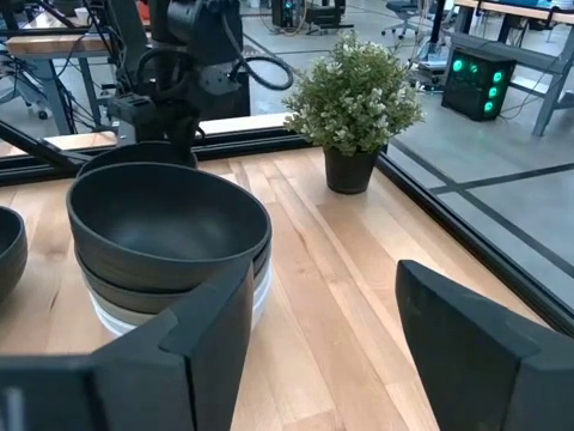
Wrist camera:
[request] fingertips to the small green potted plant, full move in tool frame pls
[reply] right by 6.6cm / up by 1.8cm / forward by 41.6cm
